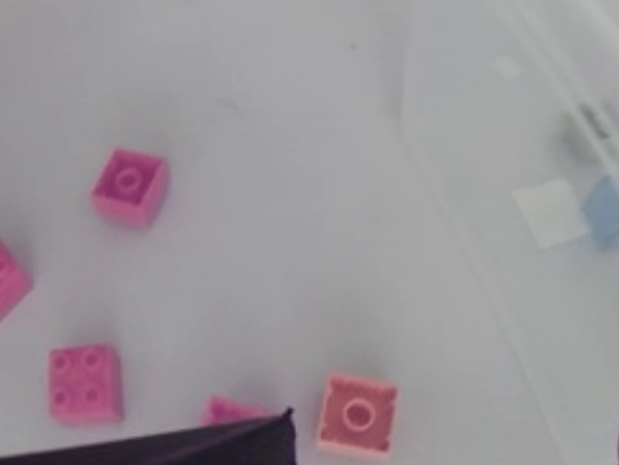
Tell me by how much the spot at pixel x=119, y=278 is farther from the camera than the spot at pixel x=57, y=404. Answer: 5.5 cm.
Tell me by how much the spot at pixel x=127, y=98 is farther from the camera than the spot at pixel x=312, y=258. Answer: 5.4 cm.
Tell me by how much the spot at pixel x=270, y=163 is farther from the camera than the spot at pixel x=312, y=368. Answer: 6.0 cm.
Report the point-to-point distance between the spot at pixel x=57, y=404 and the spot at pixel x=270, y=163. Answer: 17.1 cm.
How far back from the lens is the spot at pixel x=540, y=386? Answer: 26.2 cm.
